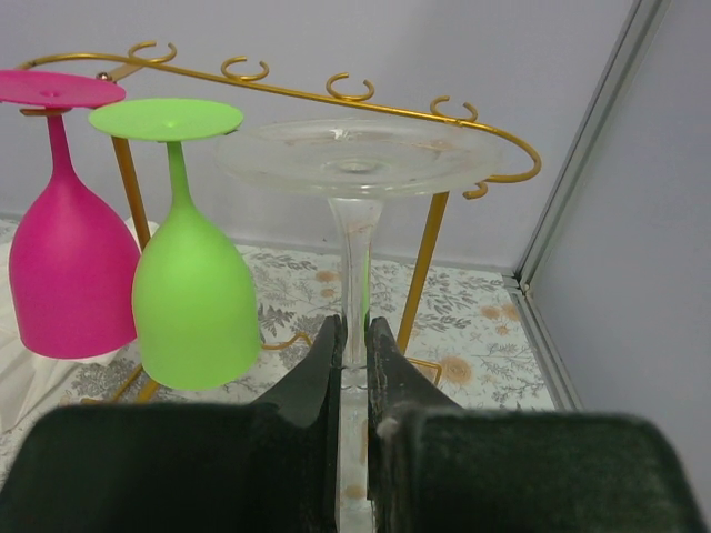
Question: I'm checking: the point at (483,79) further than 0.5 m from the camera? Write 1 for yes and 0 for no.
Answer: 1

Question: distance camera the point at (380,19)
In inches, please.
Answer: That's 21.6 in.

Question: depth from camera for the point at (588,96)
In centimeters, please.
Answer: Roughly 60.9 cm.

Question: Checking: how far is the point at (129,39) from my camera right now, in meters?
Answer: 0.561 m from the camera.

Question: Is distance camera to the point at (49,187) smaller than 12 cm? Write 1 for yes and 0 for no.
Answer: 0

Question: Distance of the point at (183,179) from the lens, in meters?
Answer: Somewhere near 0.248 m.

